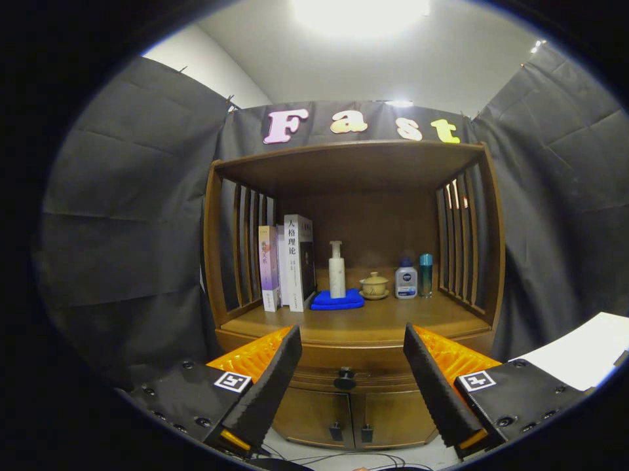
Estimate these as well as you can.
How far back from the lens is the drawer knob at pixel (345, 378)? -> 27.8 cm
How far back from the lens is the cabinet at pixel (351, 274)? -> 65.6 cm
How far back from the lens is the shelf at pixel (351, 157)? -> 38.3 cm
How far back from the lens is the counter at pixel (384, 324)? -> 37.3 cm
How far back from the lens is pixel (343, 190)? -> 62.7 cm
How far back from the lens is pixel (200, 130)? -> 105.3 cm
